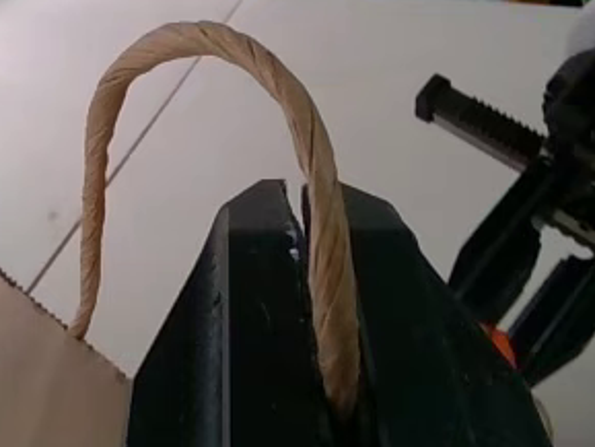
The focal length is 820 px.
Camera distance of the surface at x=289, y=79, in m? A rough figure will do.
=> It's 0.08 m away.
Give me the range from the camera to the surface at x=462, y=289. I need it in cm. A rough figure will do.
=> 22 cm.
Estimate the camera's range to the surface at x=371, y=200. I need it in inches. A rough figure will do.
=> 3 in, roughly.
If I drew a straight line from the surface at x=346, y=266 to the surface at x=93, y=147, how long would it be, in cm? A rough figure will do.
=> roughly 5 cm
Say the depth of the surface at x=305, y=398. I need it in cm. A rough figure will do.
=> The surface at x=305, y=398 sits about 6 cm away.
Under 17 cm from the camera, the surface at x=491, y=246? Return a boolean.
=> False
